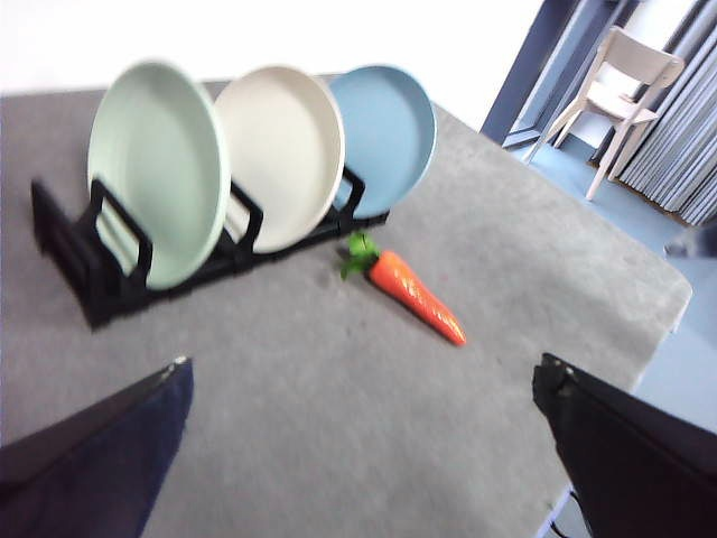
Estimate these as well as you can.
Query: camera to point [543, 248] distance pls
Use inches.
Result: 31.4
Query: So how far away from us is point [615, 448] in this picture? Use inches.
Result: 3.9
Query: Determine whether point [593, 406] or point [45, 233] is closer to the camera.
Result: point [593, 406]
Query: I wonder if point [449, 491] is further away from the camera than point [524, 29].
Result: no
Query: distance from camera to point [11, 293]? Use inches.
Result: 17.8
